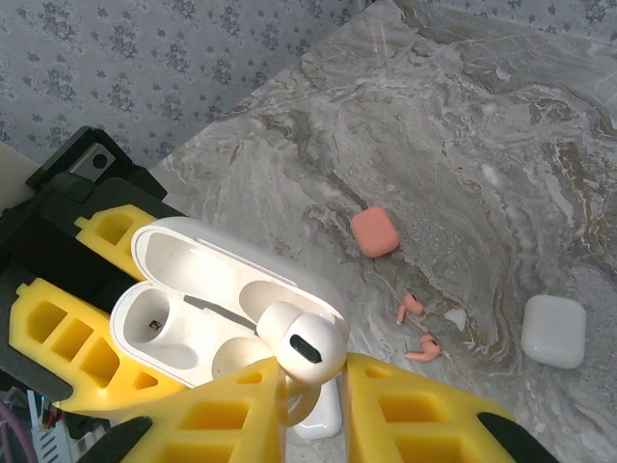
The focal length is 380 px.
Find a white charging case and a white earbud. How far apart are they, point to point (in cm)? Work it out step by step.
White charging case: pixel (185, 258), depth ≈ 9.7 cm
White earbud: pixel (307, 344), depth ≈ 8.0 cm
Offset across the image ≈ 3.6 cm
Depth offset = 9.7 − 8.0 = 1.7 cm
Total distance = √(offset across the image² + depth offset²) = √(3.6² + 1.7²) = 4.0 cm
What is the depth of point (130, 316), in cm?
10.2
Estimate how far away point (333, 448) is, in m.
0.329
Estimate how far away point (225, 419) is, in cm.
7.2
